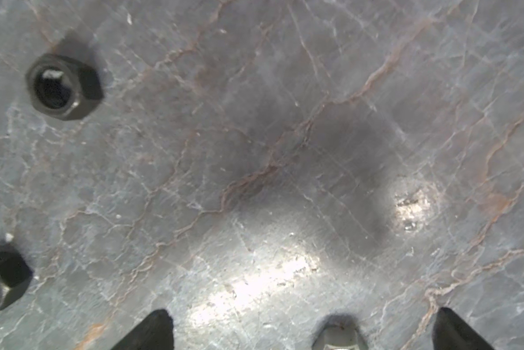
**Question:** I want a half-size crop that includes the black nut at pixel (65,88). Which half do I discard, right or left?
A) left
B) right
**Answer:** B)

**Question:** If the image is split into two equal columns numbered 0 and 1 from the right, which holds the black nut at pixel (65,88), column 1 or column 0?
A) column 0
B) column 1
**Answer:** B)

